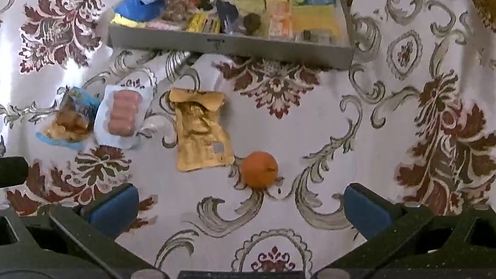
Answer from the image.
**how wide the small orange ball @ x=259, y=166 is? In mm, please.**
36

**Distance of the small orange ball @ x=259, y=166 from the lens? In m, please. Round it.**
0.30

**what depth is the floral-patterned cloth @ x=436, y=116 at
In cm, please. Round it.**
26

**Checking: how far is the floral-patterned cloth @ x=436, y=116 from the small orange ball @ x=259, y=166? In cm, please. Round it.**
18

